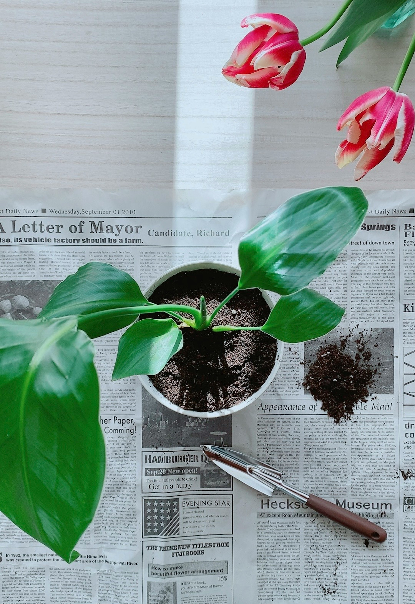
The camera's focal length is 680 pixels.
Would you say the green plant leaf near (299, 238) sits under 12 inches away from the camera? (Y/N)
N

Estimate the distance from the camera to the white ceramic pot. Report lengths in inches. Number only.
26.7

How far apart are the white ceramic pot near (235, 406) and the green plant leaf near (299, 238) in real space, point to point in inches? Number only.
8.0

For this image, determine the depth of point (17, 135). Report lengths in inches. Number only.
29.6

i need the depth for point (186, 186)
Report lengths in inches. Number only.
30.0

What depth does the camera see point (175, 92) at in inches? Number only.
29.7

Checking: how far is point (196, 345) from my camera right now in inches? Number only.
26.9

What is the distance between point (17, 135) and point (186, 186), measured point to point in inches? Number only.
7.7

